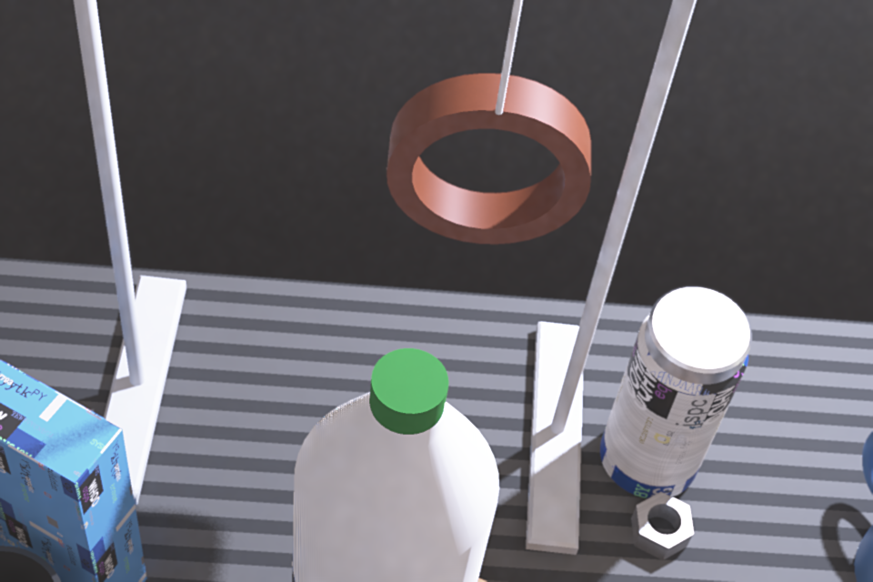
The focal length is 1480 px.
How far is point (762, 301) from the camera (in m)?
1.378
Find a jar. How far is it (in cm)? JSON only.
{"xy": [675, 391], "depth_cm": 80.7}
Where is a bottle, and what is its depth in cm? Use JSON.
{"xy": [394, 484], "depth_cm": 59.2}
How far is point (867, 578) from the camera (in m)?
0.871
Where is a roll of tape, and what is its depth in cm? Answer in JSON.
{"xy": [477, 111], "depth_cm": 69.7}
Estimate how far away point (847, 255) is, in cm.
131.9
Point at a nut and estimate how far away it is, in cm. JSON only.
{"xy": [667, 512], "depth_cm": 89.3}
